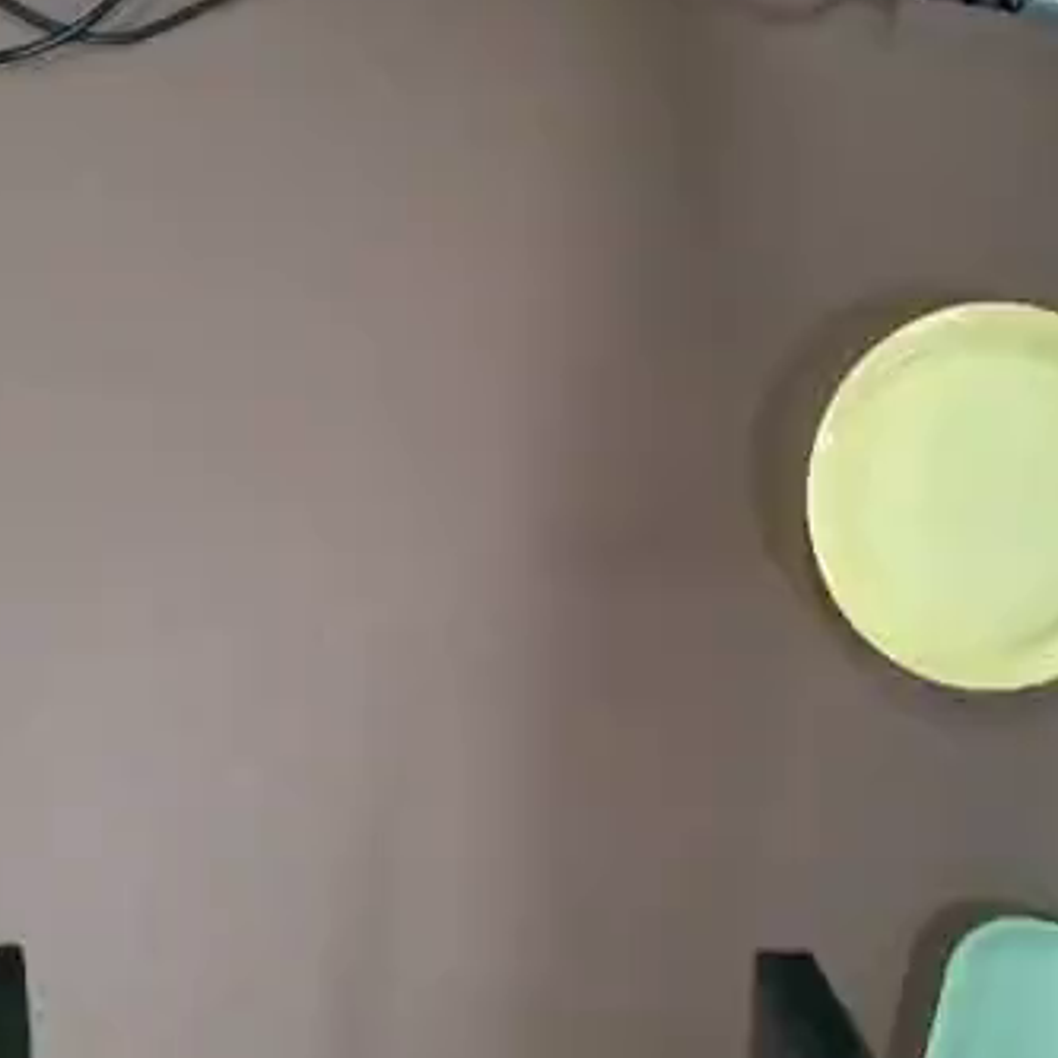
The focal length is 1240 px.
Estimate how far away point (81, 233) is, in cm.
58.3
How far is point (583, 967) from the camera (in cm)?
60.3
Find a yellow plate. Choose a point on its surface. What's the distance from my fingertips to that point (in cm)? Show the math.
Where the fingertips would meet: at (397, 970), depth ≈ 15.6 cm
Yellow plate: at (989, 506), depth ≈ 60.6 cm
Forward = object depth − fingertip depth = 60.6 − 15.6 = 45.0 cm
Right of the fingertips ≈ 26.8 cm
Down from the fingertips ≈ -8.2 cm
Straight-line distance = √(forward² + right² + down²) = √(45.0² + 26.8² + (-8.2)²) = 53.0 cm
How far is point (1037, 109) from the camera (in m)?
0.607
